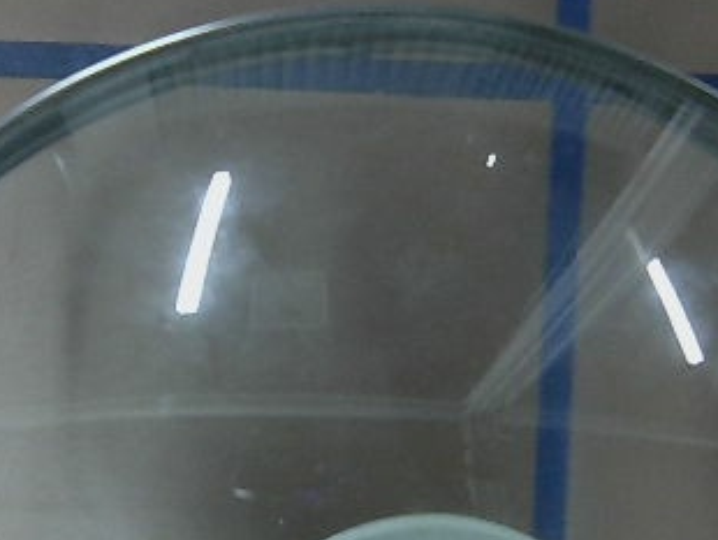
[request] How much distance separates the camera from the spot at 524,66, in inches?
[reply] 7.7 in.
[request] For this image, determine the depth of the spot at 605,344. Measure in inches.
[reply] 11.4 in.
[request] Estimate the distance from the camera to the spot at 707,49. Measure in inches.
[reply] 12.3 in.
